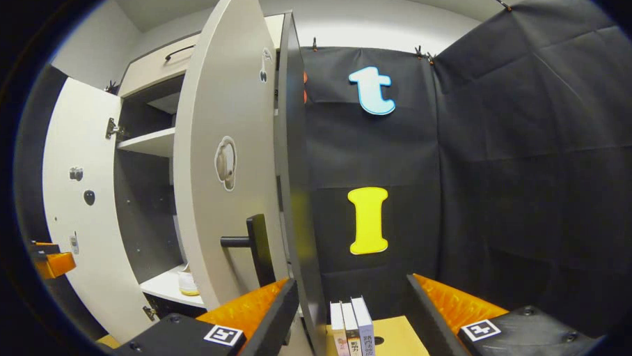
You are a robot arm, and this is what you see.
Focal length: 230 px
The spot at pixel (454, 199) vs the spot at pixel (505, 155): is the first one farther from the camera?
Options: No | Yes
Yes
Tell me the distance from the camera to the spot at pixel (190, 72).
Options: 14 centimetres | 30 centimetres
14 centimetres
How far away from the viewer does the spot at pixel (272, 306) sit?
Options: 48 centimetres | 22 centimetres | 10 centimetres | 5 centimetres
10 centimetres
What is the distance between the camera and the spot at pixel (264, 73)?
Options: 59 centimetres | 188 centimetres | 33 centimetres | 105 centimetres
33 centimetres
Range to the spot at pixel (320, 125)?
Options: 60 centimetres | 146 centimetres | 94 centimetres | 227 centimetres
94 centimetres
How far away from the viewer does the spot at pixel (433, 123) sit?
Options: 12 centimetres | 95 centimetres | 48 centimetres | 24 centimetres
95 centimetres
